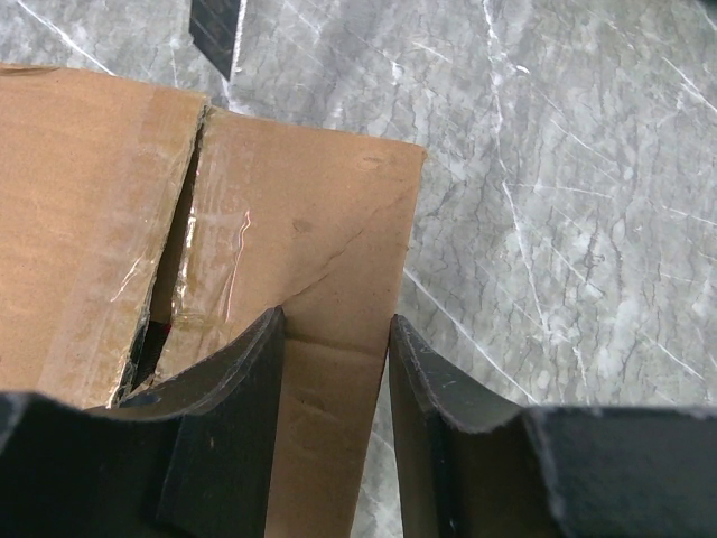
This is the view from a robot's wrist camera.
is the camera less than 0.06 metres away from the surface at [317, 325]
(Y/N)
N
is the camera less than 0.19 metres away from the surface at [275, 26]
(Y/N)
N
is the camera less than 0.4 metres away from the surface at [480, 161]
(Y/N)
Y
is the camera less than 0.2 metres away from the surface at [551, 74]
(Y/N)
N
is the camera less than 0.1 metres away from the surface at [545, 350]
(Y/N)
N
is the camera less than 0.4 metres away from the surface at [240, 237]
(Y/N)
Y
